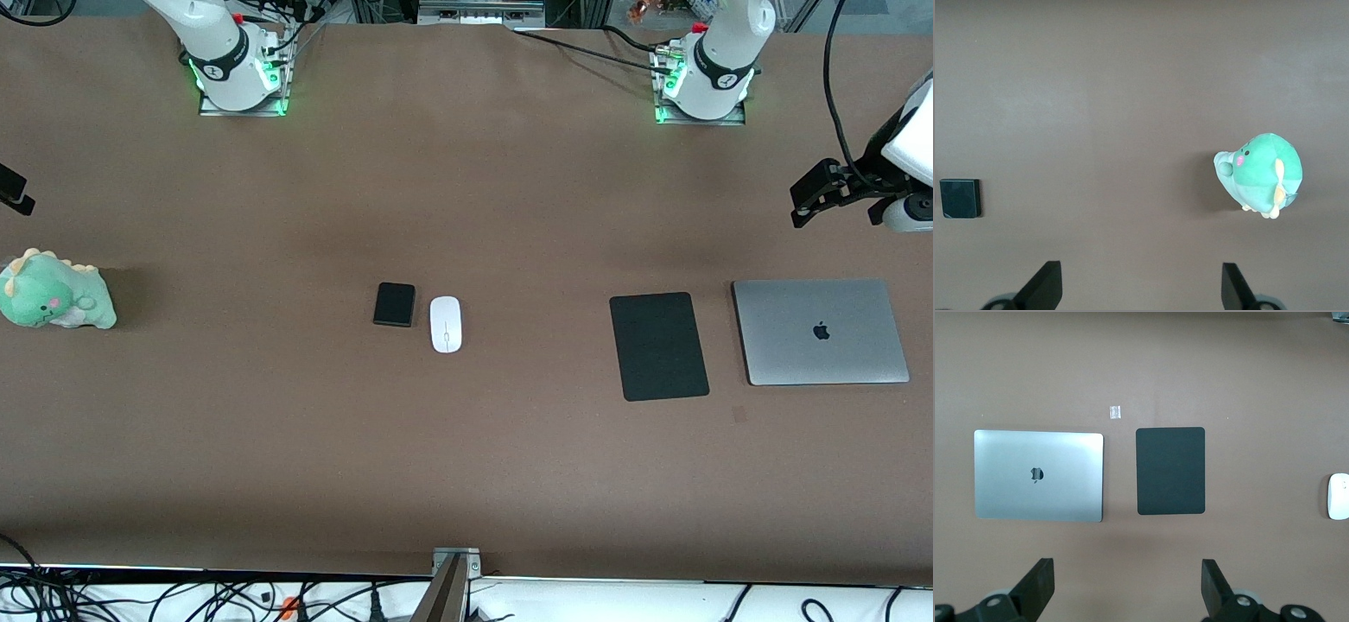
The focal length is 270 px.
1. Give the horizontal offset in the image from the fingertips to the green dinosaur plush located at x=1260, y=173. No need to be exact. Reply in plain English.
In the left-right direction, the green dinosaur plush located at x=1260, y=173 is displaced from the claw by 159 millimeters to the right.
2. Moving forward 100 millimeters along where it's aimed, does the hand stay short of the green dinosaur plush located at x=1260, y=173? Yes or no?
yes
